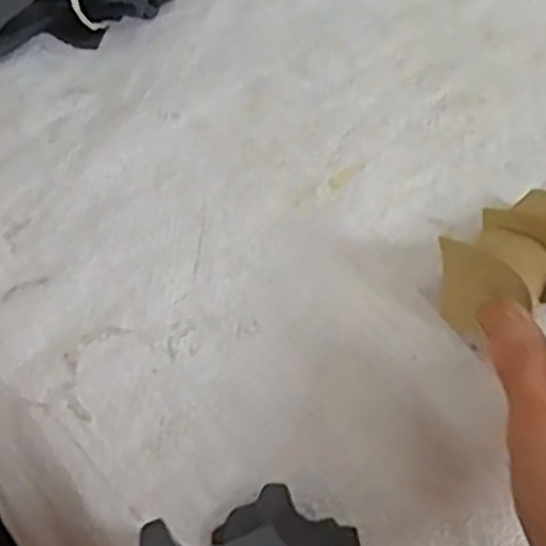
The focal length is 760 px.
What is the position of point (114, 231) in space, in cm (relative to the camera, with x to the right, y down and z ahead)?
(-8.0, -2.1, 37.2)

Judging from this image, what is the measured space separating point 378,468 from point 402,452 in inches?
0.53

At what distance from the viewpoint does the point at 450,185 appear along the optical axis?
39.9 centimetres

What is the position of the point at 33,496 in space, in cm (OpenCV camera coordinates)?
(-10.8, 10.1, 34.1)

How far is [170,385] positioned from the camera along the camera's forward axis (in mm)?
347

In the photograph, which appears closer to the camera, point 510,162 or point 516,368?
point 516,368

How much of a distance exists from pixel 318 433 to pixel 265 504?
40mm

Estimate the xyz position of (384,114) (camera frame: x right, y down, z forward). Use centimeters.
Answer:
(5.9, -8.6, 41.4)

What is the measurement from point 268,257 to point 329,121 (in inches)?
3.43

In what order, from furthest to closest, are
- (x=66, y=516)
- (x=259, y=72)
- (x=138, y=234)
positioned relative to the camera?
(x=259, y=72)
(x=138, y=234)
(x=66, y=516)

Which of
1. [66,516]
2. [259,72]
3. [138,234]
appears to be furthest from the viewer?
[259,72]

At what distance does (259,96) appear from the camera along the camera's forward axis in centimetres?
41.2

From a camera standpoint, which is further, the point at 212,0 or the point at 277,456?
the point at 212,0

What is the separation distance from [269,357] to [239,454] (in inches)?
1.82

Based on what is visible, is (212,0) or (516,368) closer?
(516,368)

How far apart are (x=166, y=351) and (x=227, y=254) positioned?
0.057 m

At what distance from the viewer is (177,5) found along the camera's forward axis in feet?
1.409

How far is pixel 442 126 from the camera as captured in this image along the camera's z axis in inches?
16.28

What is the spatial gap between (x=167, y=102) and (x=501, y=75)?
18.9 cm

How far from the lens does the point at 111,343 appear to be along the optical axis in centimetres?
35.0

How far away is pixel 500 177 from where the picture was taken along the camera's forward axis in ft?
1.325

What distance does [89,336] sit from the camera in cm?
35.0

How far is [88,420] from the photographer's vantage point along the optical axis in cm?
33.6
